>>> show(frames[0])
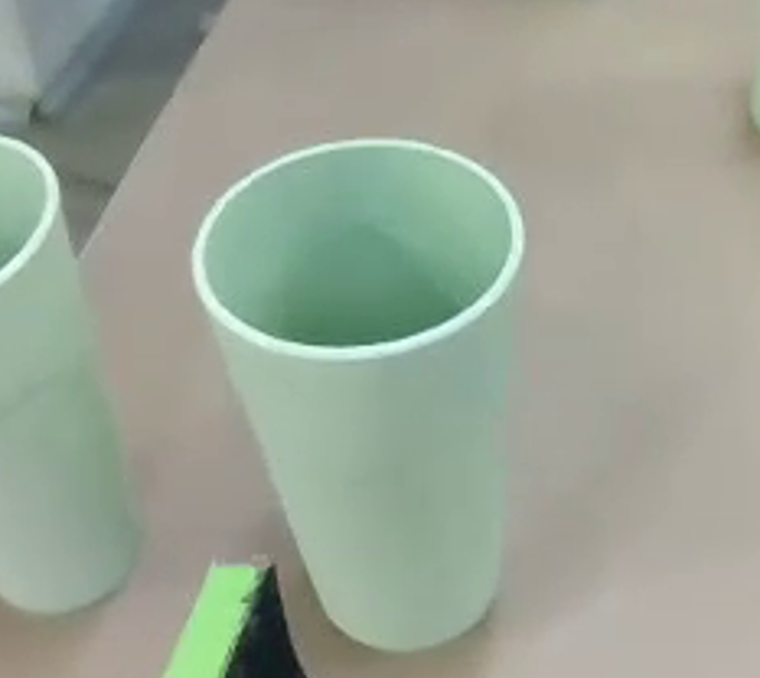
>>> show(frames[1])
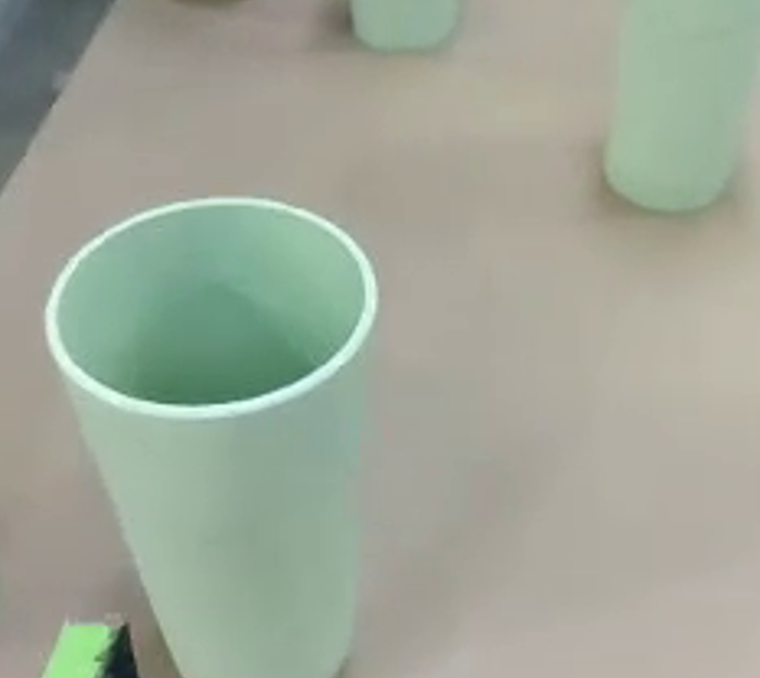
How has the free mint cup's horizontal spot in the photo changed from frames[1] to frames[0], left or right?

right

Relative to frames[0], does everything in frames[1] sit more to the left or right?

left

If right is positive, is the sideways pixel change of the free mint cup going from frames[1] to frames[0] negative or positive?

positive

